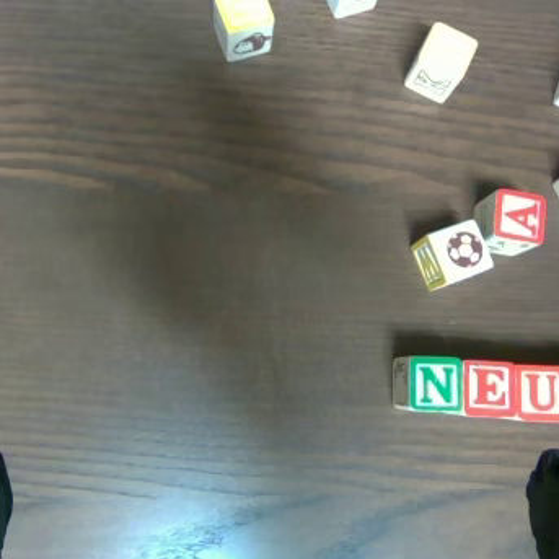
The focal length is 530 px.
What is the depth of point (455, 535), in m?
0.30
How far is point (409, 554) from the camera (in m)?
0.30
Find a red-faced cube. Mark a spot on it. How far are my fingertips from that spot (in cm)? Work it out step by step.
Where the fingertips would meet: pixel (259, 481), depth ≈ 9.5 cm
Red-faced cube: pixel (512, 211), depth ≈ 30.5 cm
Forward = object depth - fingertip depth = 30.5 - 9.5 = 21.0 cm
Right of the fingertips ≈ 14.4 cm
Down from the fingertips ≈ -8.2 cm
Straight-line distance = √(forward² + right² + down²) = √(21.0² + 14.4² + (-8.2)²) = 26.8 cm
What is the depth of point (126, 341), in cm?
30.7
